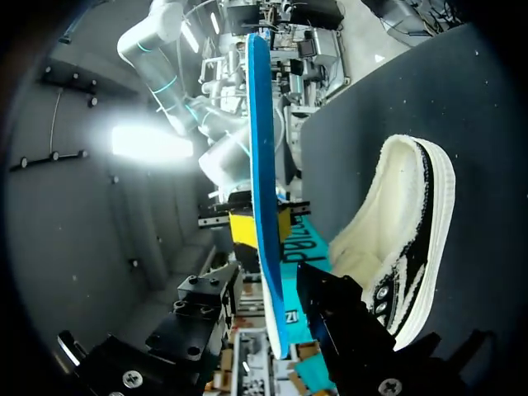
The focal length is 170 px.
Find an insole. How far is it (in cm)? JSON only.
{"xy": [261, 206], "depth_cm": 7.5}
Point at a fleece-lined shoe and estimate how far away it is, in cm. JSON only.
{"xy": [403, 239], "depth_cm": 9.1}
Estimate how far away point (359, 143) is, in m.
0.26
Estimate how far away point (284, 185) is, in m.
1.41
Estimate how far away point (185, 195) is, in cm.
432.9
